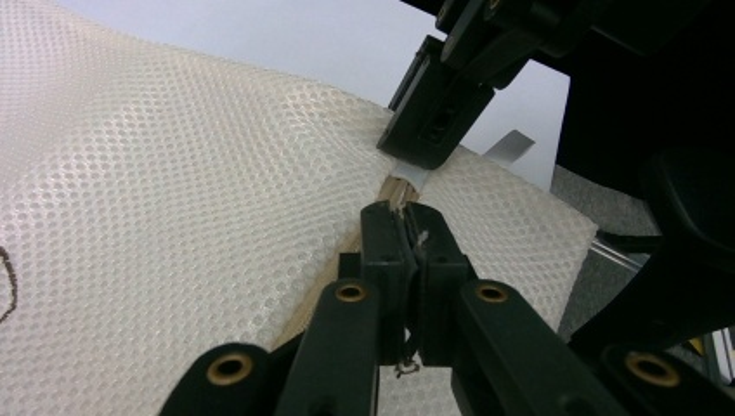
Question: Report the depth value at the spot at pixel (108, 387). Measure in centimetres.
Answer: It's about 13 cm away.

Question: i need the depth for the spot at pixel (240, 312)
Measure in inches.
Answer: Close to 5 in.

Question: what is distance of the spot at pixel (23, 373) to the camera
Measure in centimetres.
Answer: 13 cm from the camera.

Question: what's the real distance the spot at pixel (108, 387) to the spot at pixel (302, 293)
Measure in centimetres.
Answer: Just about 8 cm.

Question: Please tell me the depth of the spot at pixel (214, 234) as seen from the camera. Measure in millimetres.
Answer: Close to 158 mm.

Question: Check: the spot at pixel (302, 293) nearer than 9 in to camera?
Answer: yep

